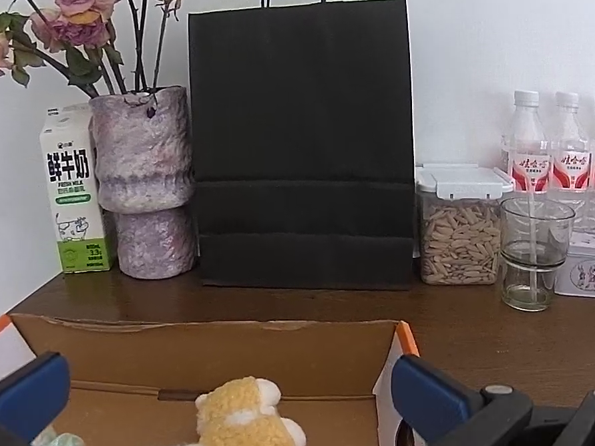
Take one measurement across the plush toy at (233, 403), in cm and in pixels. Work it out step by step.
Real size ≈ 5.4 cm
Edges: (197, 413), (279, 391)
Size in the image = √((279 - 197)² + (413 - 391)²) = 85 px
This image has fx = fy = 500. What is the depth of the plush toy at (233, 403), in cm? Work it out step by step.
Depth = focal length · real size / size in the image = 500 · 5.4 / 85 = 31.8 cm
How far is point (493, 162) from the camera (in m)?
0.58
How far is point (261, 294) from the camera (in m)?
0.58
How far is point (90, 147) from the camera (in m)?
0.63
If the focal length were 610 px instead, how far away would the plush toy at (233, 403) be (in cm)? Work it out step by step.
Depth = focal length · real size / size in the image = 610 · 5.4 / 85 = 38.8 cm
